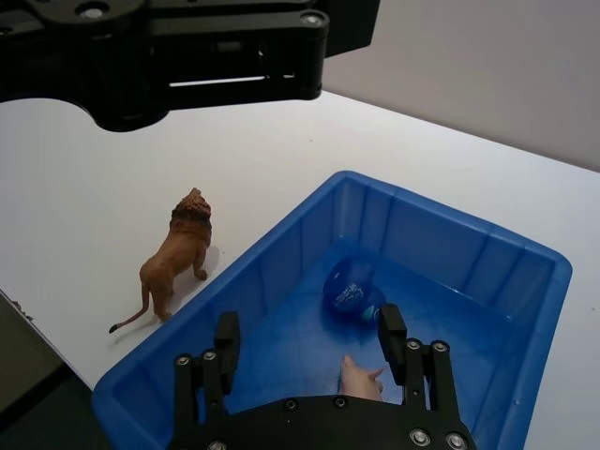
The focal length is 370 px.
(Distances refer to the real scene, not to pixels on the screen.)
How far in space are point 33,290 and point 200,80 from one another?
1.043 feet

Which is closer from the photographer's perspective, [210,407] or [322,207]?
[210,407]

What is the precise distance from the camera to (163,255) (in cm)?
26.9

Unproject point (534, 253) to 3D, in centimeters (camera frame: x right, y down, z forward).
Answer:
(15.6, 1.9, 24.2)

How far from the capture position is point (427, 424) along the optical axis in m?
0.10

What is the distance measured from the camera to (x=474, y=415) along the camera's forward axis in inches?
9.20

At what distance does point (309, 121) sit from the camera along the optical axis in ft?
1.69

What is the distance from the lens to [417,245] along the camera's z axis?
29.8 centimetres

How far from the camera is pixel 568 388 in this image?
25.0 cm

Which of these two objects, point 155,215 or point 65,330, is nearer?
point 65,330

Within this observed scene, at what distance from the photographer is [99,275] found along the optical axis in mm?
323

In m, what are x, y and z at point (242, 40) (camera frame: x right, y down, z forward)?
(-0.012, -0.041, 0.081)

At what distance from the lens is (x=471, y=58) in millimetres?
450

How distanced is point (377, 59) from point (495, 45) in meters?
0.15

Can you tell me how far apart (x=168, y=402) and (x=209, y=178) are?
26.3cm

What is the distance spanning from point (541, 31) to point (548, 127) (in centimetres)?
11.1

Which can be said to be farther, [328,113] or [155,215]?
[328,113]
